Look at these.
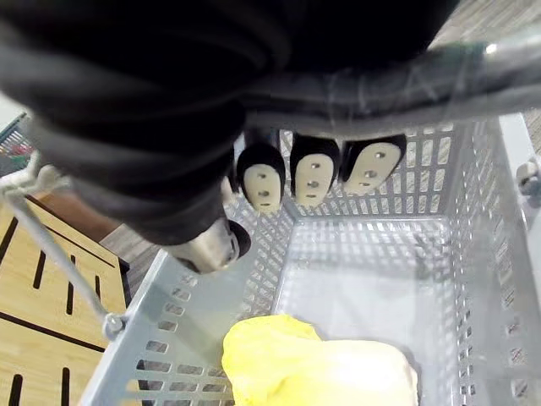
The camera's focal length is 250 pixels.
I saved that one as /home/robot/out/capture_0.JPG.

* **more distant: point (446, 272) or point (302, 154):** point (446, 272)
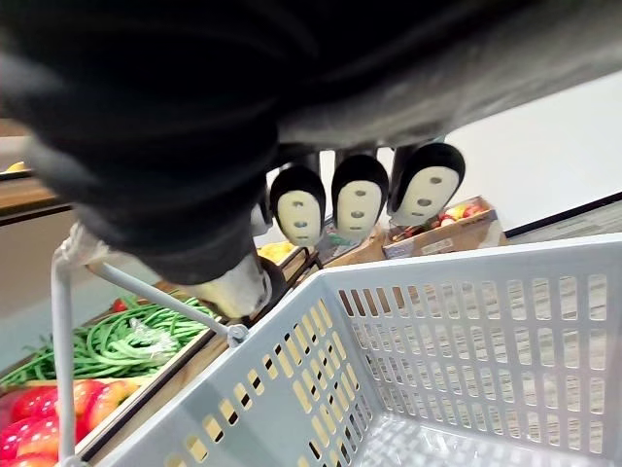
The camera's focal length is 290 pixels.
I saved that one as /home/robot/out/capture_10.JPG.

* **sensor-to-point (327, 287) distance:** 0.319 metres
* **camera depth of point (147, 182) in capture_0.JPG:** 0.061 metres
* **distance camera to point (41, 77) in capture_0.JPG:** 0.043 metres
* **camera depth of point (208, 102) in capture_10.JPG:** 0.050 metres
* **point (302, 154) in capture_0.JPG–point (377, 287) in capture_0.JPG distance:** 0.295 metres
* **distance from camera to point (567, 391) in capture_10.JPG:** 0.220 metres
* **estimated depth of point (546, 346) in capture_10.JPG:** 0.216 metres
